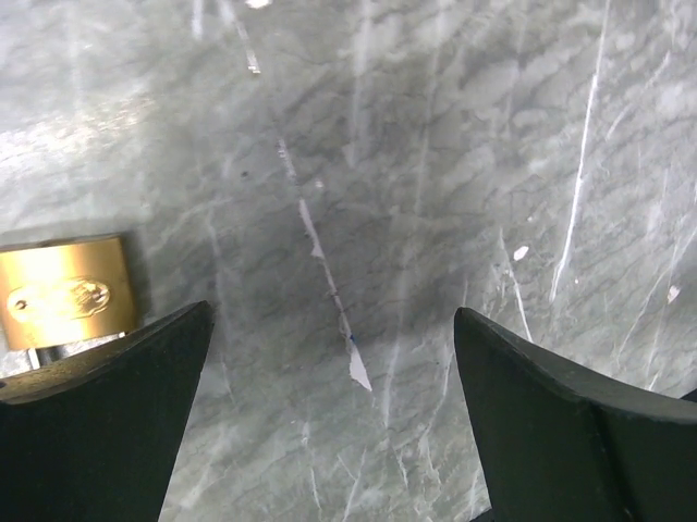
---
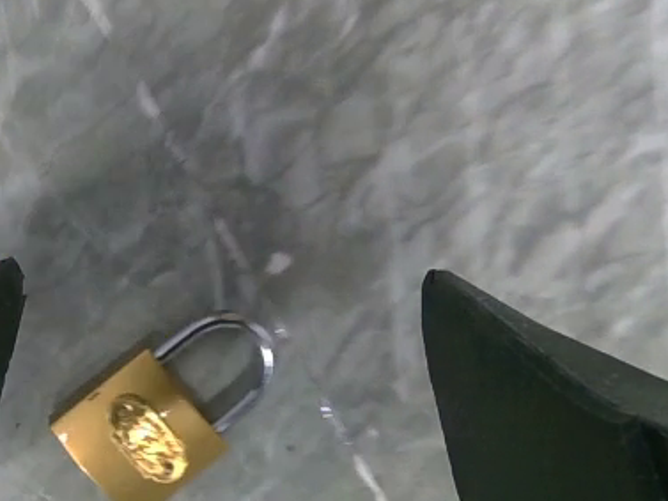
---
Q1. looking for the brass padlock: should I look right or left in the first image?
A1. Left

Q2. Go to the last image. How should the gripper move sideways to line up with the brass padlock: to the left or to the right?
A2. Left

